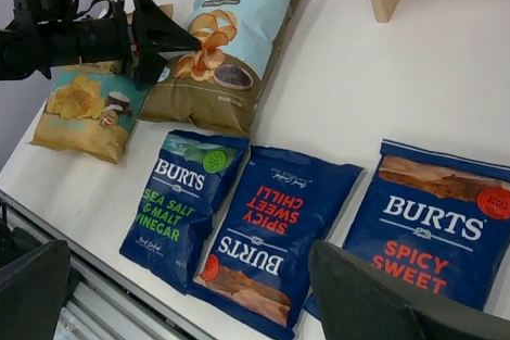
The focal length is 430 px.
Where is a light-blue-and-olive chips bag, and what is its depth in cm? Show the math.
Location: (207, 87)
Endpoints: (188, 21), (275, 60)
Span in the image = √((275 − 188)² + (60 − 21)²) = 95 px
True span ≈ 13.0 cm
Depth = focal length × true span / span in the image = 430 × 13.0 / 95 = 58.8 cm
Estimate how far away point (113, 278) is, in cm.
57.8
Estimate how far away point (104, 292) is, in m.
0.575
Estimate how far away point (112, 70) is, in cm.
66.1
